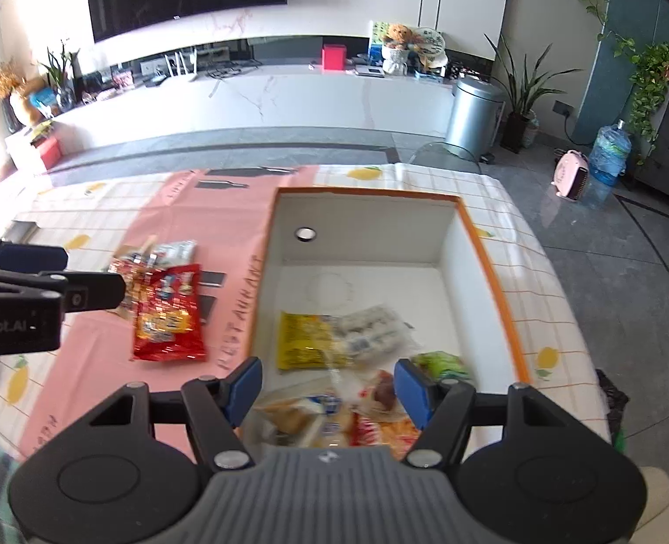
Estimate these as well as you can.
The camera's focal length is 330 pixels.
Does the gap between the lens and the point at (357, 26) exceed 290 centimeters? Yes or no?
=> No.
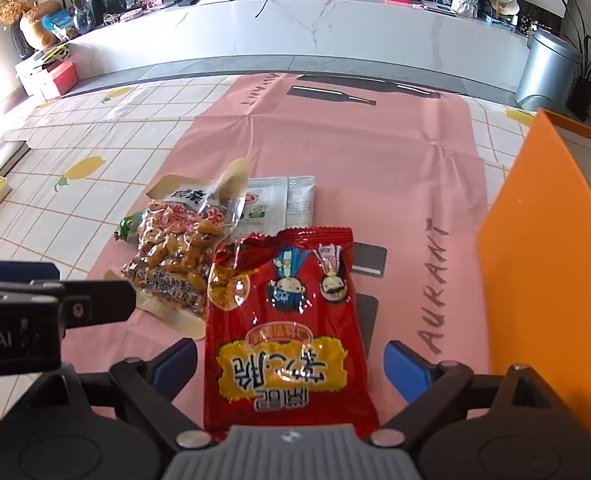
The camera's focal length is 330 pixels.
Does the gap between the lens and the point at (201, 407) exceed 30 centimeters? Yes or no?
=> No.
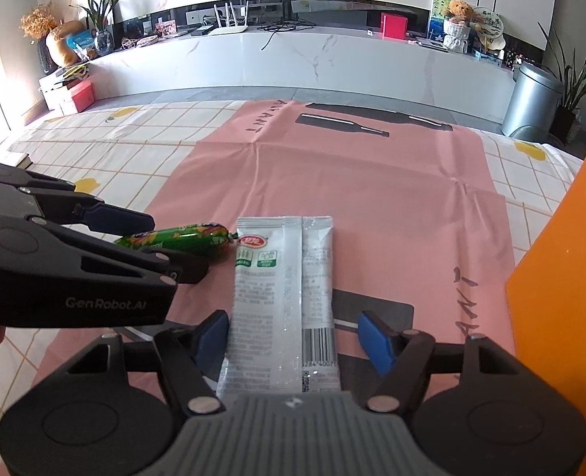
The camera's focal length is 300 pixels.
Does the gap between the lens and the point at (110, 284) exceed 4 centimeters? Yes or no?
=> Yes.
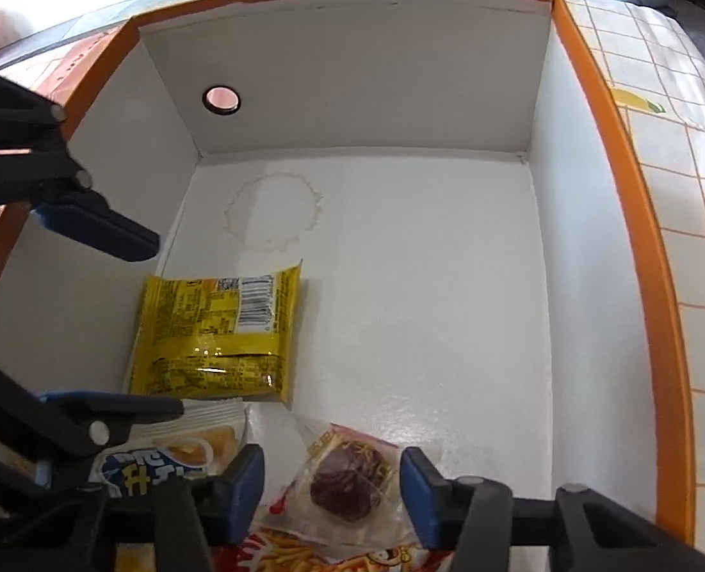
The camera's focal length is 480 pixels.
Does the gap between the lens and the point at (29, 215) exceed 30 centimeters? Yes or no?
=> No.
